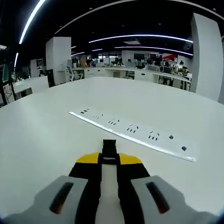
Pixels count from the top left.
> Less than 25 centimetres between the lens and the large round tabletop at (45, 140)? Reply YES or NO.
YES
> Depth-wise, which is further back, the long white power strip at (133, 137) or point (134, 110)?
Point (134, 110)
> Calculate the distance from the long white power strip at (133, 137) to point (152, 80). Measure in cm.
206.9 centimetres
> I'd like the distance from the camera to point (106, 89). Measure in cm.
46.7 centimetres
> Guess how far point (141, 43) is from the lens. Measure in cm.
414.9 centimetres
> How far does the camera sit from point (105, 88)? Measure in cm.
48.1 centimetres
